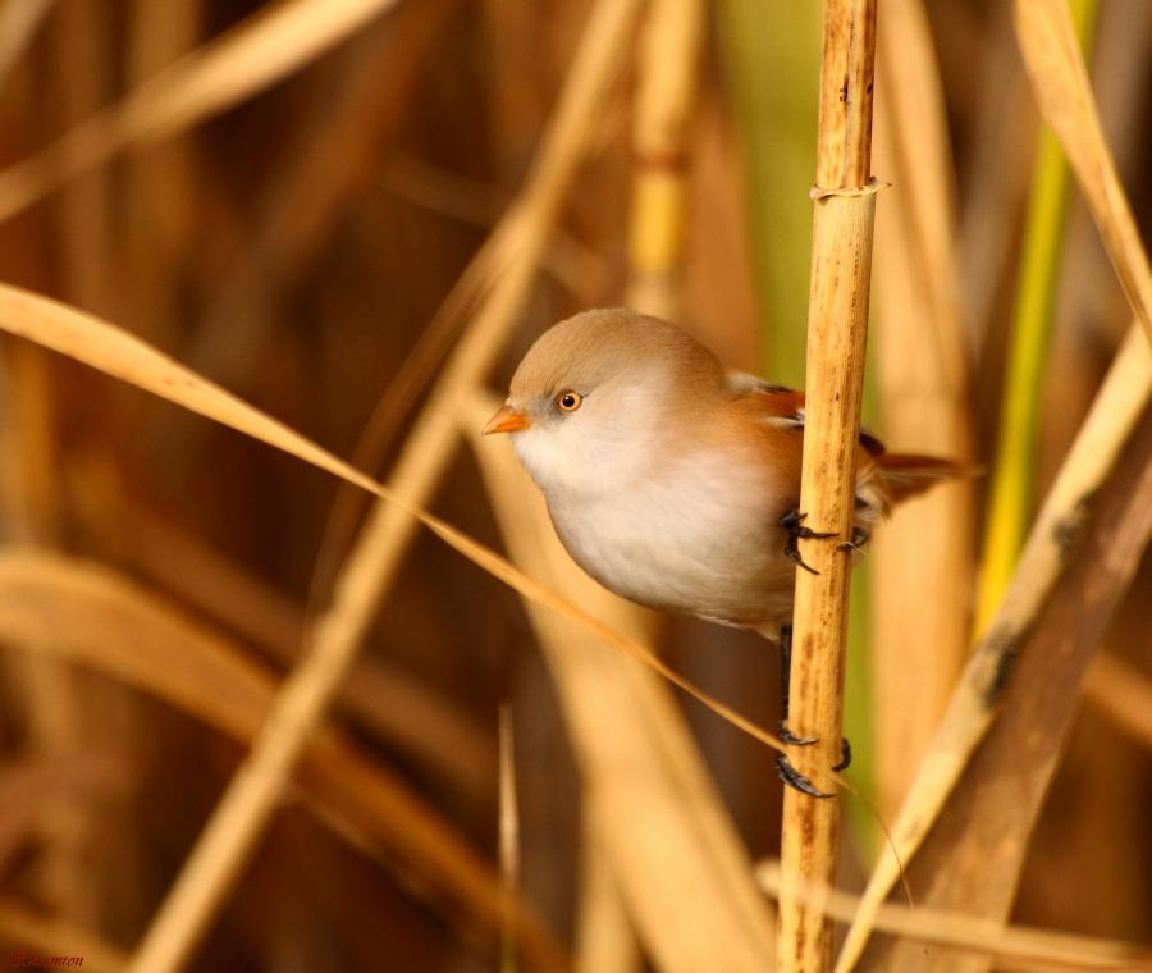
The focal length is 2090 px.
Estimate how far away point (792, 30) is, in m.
0.34
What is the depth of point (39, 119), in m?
0.47
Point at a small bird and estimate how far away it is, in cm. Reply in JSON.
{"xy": [684, 474], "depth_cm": 31.4}
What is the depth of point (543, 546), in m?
0.40
